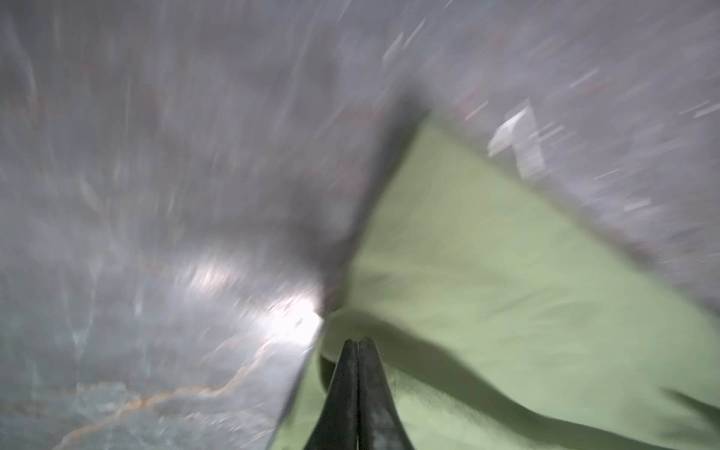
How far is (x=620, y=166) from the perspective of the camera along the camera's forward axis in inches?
6.40

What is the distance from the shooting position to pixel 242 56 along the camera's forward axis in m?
0.11

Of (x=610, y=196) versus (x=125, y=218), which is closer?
(x=125, y=218)

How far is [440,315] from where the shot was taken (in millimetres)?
141

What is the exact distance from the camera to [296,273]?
0.13 metres

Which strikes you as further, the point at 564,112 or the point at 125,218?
the point at 564,112

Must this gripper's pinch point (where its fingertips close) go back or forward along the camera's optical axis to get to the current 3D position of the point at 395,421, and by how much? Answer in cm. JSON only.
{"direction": "back", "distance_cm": 3.2}

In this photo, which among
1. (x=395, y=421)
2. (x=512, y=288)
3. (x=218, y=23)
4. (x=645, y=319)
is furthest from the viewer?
(x=645, y=319)

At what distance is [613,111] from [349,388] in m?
0.21

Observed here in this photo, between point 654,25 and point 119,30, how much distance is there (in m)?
0.28

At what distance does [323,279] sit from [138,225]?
8.7cm

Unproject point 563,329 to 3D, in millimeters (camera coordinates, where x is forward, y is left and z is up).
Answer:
(157, -128, -66)

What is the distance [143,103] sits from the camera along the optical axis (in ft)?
0.35

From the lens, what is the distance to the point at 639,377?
17.5 centimetres

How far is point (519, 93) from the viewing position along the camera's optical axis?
140 mm

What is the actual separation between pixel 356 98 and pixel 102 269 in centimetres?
13.6

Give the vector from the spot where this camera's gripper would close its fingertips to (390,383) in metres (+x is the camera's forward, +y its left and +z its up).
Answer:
(0.049, -0.018, -0.037)

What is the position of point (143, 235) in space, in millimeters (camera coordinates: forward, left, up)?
(113, 97, -8)

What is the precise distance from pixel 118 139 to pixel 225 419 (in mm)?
138

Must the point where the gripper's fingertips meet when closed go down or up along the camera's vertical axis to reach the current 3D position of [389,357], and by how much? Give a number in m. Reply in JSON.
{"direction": "down", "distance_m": 0.023}

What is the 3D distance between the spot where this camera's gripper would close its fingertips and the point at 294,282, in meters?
0.05

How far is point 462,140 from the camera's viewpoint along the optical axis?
0.448 feet

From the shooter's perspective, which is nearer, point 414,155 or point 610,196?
point 414,155

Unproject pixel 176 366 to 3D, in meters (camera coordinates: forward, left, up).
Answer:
(0.125, 0.091, -0.069)

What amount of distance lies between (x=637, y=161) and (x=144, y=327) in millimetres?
300

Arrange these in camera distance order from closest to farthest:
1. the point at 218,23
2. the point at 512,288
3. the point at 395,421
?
the point at 395,421 → the point at 218,23 → the point at 512,288

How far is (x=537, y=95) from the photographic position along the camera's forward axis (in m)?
0.14
